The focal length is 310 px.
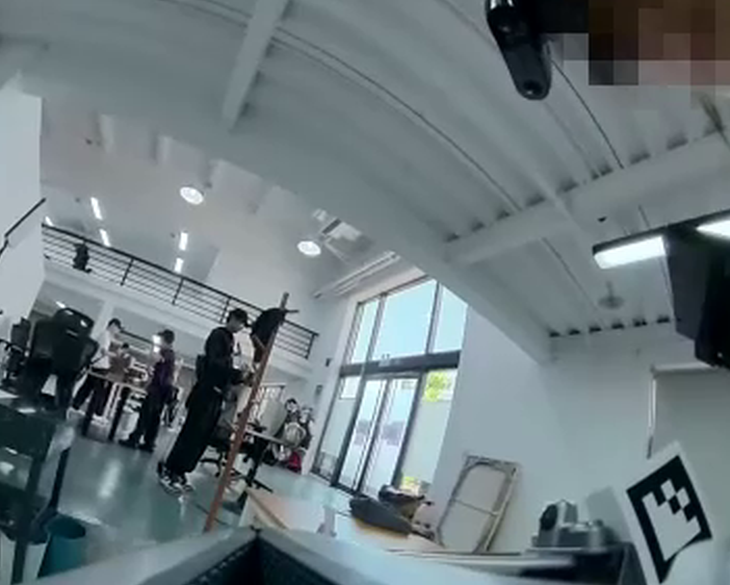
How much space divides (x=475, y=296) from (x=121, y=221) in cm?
619.8

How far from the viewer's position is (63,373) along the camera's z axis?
1509mm

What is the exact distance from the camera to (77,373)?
162.0 centimetres

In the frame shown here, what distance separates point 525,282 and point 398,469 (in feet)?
11.326

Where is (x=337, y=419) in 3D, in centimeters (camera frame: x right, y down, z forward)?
(-46.0, 258.5, 618.1)

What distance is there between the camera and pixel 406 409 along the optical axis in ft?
17.289

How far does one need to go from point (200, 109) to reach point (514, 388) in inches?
161.62

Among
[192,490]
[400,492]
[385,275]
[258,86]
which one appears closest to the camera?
[258,86]

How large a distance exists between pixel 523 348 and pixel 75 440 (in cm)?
486.5

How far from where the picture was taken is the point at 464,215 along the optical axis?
249.8cm

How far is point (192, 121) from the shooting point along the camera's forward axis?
1.759 meters

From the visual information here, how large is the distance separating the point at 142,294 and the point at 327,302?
3.963 metres

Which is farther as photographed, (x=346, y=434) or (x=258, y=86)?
(x=346, y=434)

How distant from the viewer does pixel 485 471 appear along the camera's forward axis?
339.1 centimetres

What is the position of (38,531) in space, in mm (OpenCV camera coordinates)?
(-1303, 963, 572)

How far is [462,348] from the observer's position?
468.6 centimetres

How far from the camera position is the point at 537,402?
3438mm

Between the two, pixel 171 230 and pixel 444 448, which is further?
pixel 171 230

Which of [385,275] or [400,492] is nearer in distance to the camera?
[400,492]

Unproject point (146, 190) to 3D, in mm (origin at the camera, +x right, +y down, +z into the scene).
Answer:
(-4041, -2255, 5234)

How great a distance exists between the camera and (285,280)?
22.059 feet

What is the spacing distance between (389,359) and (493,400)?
2530 mm

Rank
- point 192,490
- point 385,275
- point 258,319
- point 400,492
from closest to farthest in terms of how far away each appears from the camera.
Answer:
point 258,319 < point 192,490 < point 400,492 < point 385,275
